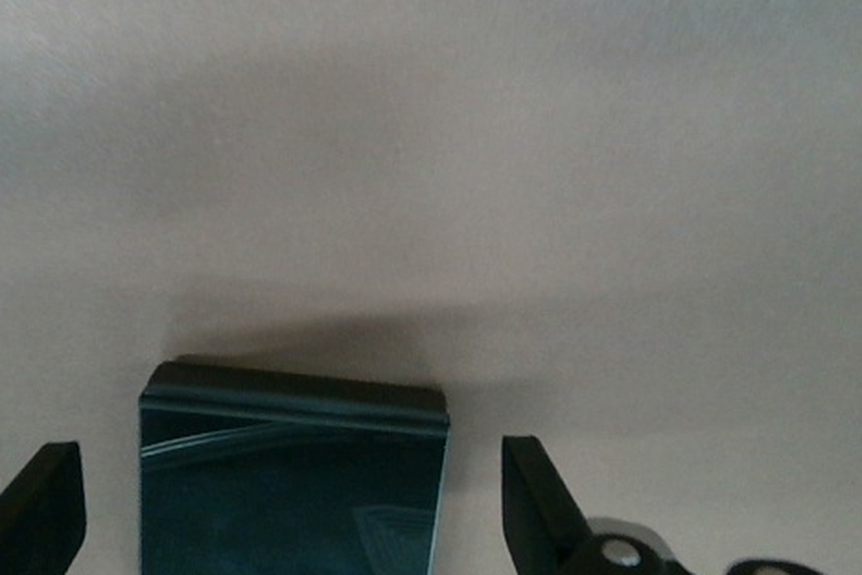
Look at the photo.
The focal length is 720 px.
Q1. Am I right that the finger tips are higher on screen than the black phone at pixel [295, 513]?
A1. yes

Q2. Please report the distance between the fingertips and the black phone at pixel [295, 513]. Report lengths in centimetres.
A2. 1.3

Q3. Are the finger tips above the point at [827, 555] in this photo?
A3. yes

